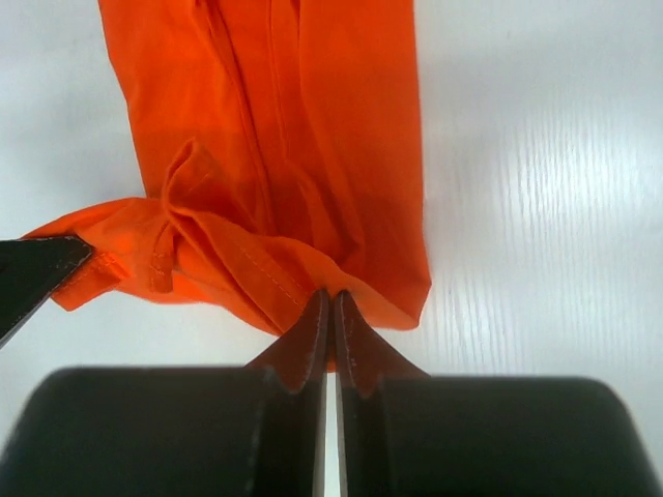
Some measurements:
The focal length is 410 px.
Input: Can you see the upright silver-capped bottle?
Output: no
